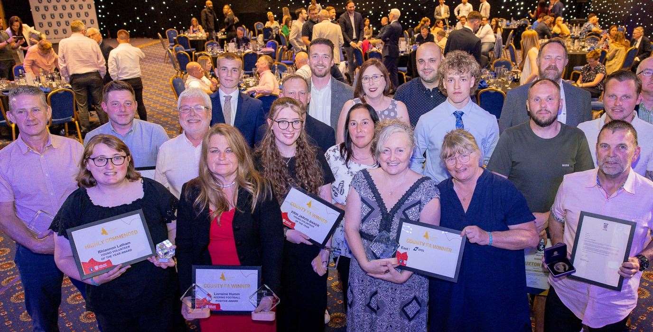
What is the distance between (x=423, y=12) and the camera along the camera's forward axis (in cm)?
1795

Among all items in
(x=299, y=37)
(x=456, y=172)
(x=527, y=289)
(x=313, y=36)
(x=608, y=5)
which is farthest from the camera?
(x=608, y=5)

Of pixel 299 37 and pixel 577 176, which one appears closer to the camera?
pixel 577 176

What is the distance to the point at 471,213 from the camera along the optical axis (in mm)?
2234

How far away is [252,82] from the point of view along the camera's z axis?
750cm

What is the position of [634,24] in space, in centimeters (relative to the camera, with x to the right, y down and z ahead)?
(1003, -461, 1453)

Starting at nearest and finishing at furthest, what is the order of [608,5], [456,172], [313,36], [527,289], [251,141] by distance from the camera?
[456,172] → [527,289] → [251,141] → [313,36] → [608,5]

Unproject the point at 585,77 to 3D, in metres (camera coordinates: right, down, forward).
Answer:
(4.19, -1.43, 7.20)

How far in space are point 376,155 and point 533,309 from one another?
185 cm

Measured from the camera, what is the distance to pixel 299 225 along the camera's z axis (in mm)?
2523

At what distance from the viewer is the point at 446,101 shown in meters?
3.09

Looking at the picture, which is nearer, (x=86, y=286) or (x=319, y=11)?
(x=86, y=286)

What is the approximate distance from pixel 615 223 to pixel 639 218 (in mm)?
199

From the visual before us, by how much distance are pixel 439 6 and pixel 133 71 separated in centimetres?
1165

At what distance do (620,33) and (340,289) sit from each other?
7.66 meters

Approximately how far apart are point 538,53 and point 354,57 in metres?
6.44

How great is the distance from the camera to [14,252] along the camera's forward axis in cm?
433

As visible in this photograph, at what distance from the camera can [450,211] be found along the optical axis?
2281 mm

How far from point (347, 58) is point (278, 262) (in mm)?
9353

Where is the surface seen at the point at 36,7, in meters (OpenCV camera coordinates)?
(-11.20, -6.12, 17.23)

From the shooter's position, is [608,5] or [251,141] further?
[608,5]

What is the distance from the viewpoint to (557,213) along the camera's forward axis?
249 centimetres

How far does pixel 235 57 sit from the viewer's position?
13.3ft
